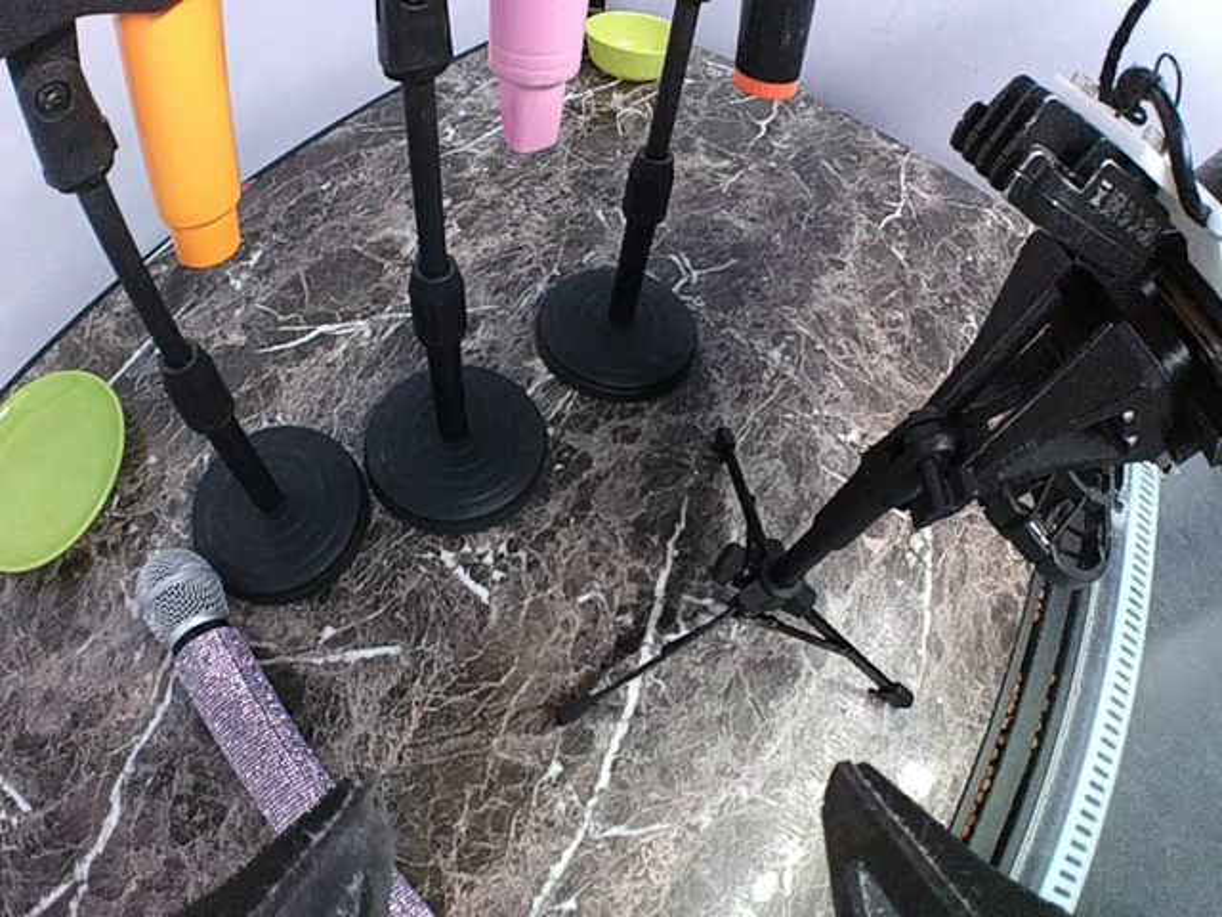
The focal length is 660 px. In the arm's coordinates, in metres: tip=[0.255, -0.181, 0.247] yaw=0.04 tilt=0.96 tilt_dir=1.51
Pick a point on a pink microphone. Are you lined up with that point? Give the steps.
Pink microphone: at (537, 33)
Where the gripper would land if lowered vertically: (544, 812)
Gap right in the image ≈ -0.022 m
Gap up in the image ≈ 0.207 m
Image right, in the arm's axes = (cos(yaw), sin(yaw)) = (cos(0.04), sin(0.04)) = (0.999, 0.040)
Image up, in the arm's axes = (-sin(yaw), cos(yaw)) = (-0.040, 0.999)
Move = gap right × image right + gap up × image up = -0.022 × (0.999, 0.040) + 0.207 × (-0.040, 0.999) = (-0.030, 0.206) m
Target = tip + move = (0.255, -0.181) + (-0.030, 0.206) = (0.225, 0.025) m
Length of the move = √((-0.030)² + 0.206²) = 0.208 m
Lined up (within 0.02 m)? 0.208 ≥ 0.02, so no
